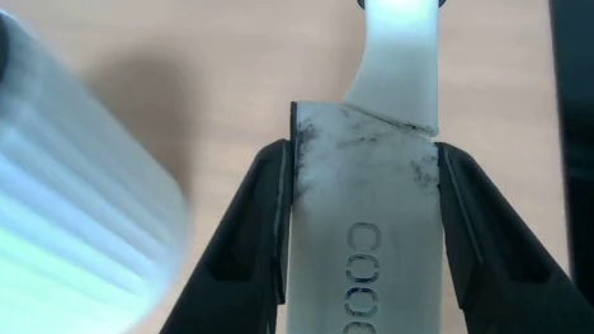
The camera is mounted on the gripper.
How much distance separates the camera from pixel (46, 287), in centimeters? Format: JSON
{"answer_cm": 25.7}
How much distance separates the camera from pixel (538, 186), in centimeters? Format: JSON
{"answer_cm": 36.1}
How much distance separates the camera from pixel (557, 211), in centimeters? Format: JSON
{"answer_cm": 34.8}
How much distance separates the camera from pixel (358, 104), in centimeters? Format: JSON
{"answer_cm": 13.4}
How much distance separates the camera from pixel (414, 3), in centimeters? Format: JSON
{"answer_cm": 14.1}
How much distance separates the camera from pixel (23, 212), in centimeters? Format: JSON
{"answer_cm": 21.8}
